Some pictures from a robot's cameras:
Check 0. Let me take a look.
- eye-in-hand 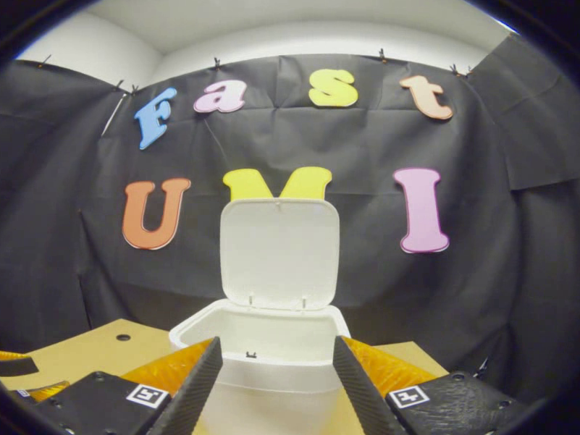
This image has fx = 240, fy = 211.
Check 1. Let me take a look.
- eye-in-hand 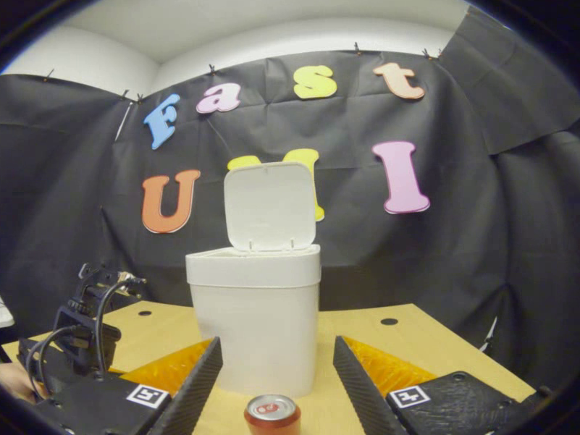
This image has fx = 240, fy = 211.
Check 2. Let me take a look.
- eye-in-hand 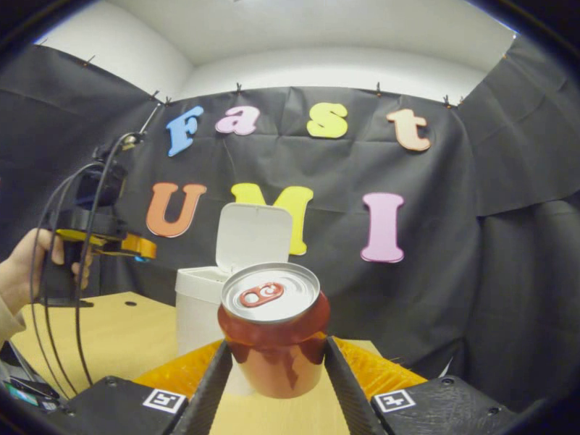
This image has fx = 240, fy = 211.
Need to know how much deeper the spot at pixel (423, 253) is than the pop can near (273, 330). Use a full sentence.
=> In this image, the spot at pixel (423, 253) is behind the pop can near (273, 330) by roughly 0.687 m.
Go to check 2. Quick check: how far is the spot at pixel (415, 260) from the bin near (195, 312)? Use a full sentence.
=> The 3D distance between the spot at pixel (415, 260) and the bin near (195, 312) comes to 0.782 m.
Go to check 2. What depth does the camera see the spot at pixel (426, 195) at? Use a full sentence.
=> The distance from the camera to the spot at pixel (426, 195) is 0.822 m.
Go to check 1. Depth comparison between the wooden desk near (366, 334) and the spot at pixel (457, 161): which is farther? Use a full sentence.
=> Of the wooden desk near (366, 334) and the spot at pixel (457, 161), the camera is farther from the spot at pixel (457, 161).
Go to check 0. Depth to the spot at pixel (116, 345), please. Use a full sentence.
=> The image puts the spot at pixel (116, 345) at a depth of 0.480 m.
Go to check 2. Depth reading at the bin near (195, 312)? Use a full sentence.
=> Along the camera's viewing axis, the bin near (195, 312) is 0.363 m out.
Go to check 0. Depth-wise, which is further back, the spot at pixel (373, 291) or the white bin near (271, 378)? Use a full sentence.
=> Comparing the spot at pixel (373, 291) with the white bin near (271, 378), the object at greater depth is the spot at pixel (373, 291).
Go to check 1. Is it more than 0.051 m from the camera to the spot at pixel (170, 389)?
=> yes
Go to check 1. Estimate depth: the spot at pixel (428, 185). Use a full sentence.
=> From where the picture was taken, the spot at pixel (428, 185) is about 0.718 m away.
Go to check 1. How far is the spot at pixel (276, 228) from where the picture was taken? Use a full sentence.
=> The camera is separated from the spot at pixel (276, 228) by 0.493 m.
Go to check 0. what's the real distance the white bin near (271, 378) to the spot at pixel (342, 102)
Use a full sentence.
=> The spot at pixel (342, 102) lies at a distance from the white bin near (271, 378) of about 0.917 m.
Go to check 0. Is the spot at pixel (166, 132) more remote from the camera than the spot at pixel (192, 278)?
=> yes
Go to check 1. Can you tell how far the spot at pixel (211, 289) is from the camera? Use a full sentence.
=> As far as I can tell, the spot at pixel (211, 289) is 0.298 m from the camera.
